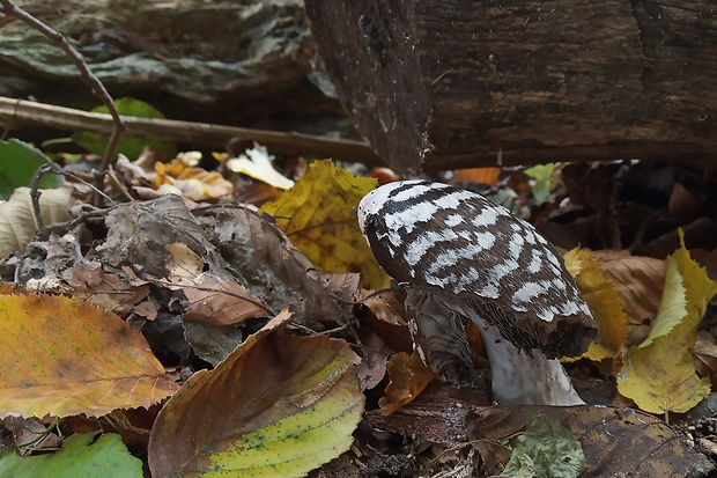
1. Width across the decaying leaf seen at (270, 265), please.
3 cm.
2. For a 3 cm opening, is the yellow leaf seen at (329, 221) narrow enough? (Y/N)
N.
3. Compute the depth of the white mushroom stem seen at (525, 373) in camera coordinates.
21 cm.
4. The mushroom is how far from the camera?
19 cm.
